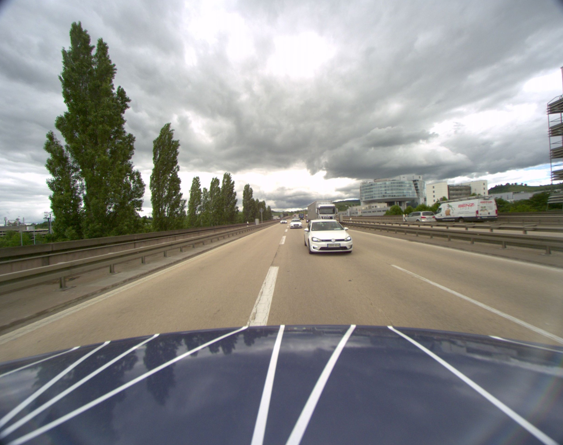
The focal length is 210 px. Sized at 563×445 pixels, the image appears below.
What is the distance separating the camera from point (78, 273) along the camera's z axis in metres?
4.97

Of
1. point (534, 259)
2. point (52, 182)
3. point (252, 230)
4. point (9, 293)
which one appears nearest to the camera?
point (9, 293)

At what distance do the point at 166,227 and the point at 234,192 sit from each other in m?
30.5

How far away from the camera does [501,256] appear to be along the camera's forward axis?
728 centimetres

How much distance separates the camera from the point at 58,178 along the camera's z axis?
56.2ft

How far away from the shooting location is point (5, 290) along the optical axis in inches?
144

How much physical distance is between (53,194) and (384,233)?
27.8m

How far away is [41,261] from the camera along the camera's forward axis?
534 centimetres

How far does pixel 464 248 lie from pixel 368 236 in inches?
286

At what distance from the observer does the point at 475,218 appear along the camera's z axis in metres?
21.4

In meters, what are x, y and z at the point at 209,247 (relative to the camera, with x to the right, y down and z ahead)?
(-4.27, 1.50, 12.41)

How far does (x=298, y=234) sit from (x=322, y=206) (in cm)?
1043

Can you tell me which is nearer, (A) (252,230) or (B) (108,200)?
(B) (108,200)

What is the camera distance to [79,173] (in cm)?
1841

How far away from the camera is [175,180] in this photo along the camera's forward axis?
2897cm

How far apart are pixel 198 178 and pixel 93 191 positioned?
2329cm

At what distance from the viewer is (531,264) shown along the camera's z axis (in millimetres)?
6160

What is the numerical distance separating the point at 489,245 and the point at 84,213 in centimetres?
2606

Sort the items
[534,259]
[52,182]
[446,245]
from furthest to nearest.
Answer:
[52,182] > [446,245] > [534,259]

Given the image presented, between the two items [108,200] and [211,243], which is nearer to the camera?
[211,243]

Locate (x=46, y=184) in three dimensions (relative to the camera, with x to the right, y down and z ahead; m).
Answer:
(-18.47, -2.98, 16.60)

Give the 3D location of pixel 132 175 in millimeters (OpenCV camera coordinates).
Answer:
(-15012, -4703, 21133)

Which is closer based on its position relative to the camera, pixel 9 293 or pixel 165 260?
pixel 9 293
